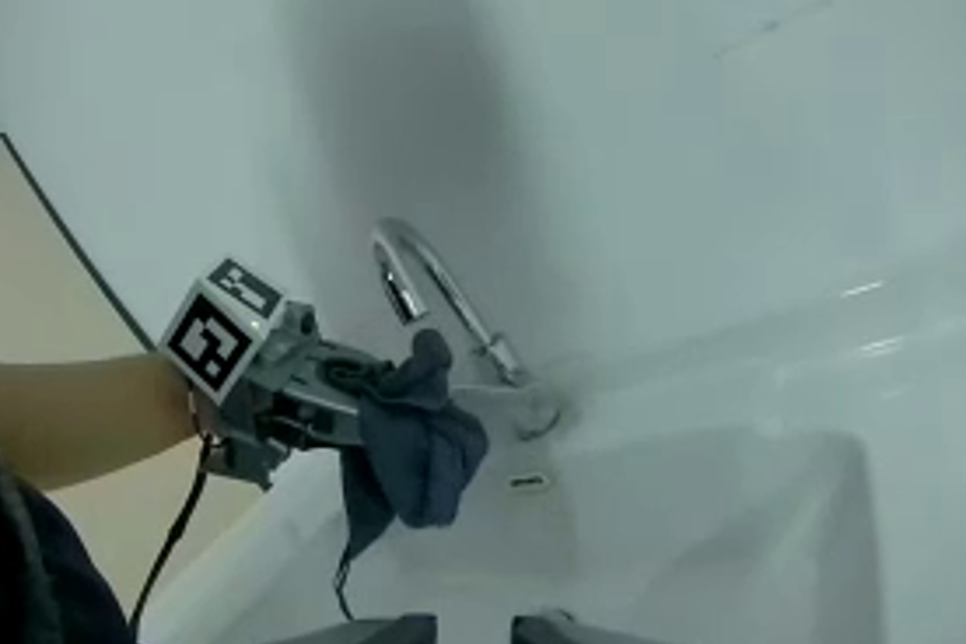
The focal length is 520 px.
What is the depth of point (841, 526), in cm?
32.4
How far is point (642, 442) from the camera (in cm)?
44.1
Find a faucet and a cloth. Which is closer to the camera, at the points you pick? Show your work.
Faucet: at (530, 418), depth ~ 53.2 cm
Cloth: at (411, 467), depth ~ 36.5 cm
Compare the depths: 36.5 < 53.2
Closer: cloth
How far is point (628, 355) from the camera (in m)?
0.53
